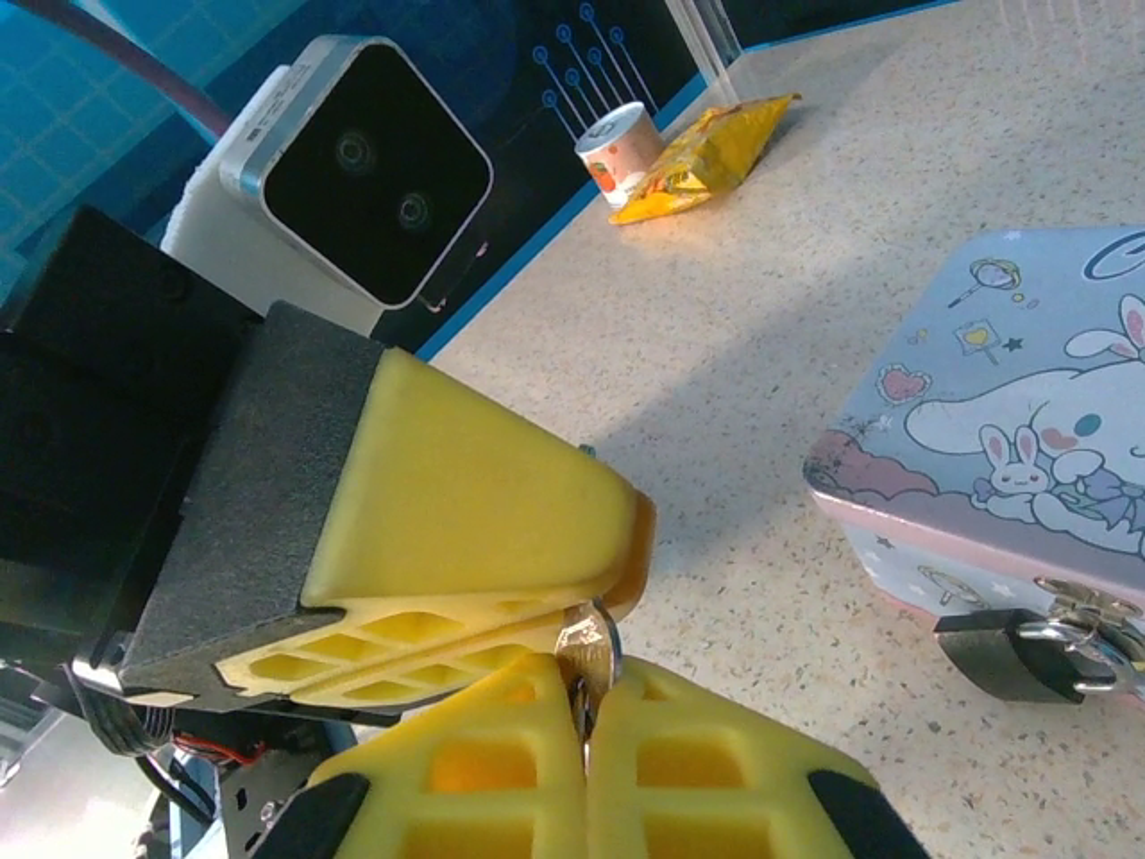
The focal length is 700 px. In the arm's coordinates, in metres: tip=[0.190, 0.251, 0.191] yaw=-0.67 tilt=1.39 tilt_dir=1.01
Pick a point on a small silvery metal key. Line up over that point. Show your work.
Small silvery metal key: pixel (589, 639)
Spot straight below the gripper: (585, 696)
Gap right in the image ≈ 0.006 m
Gap up in the image ≈ 0.001 m
Image right, in the arm's axes = (cos(yaw), sin(yaw)) = (cos(-0.67), sin(-0.67)) = (0.784, -0.621)
Image up, in the arm's axes = (-sin(yaw), cos(yaw)) = (0.621, 0.784)
Move = gap right * image right + gap up * image up = 0.006 * (0.784, -0.621) + 0.001 * (0.621, 0.784) = (0.005, -0.003) m
New position = tip + move = (0.190, 0.251) + (0.005, -0.003) = (0.195, 0.248) m
Length of the move = sqrt(0.005^2 + (-0.003)^2) = 0.006 m
Lined up already (within 0.02 m)? 0.006 < 0.02, so yes
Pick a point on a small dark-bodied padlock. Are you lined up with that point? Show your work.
Small dark-bodied padlock: pixel (1006, 655)
Spot straight below the gripper: (585, 696)
Gap right in the image ≈ 0.055 m
Gap up in the image ≈ 0.069 m
Image right, in the arm's axes = (cos(yaw), sin(yaw)) = (cos(-0.67), sin(-0.67)) = (0.784, -0.621)
Image up, in the arm's axes = (-sin(yaw), cos(yaw)) = (0.621, 0.784)
Move = gap right * image right + gap up * image up = 0.055 * (0.784, -0.621) + 0.069 * (0.621, 0.784) = (0.086, 0.020) m
New position = tip + move = (0.190, 0.251) + (0.086, 0.020) = (0.276, 0.271) m
Length of the move = sqrt(0.086^2 + 0.020^2) = 0.088 m
Lined up (within 0.02 m)? 0.088 >= 0.02, so no
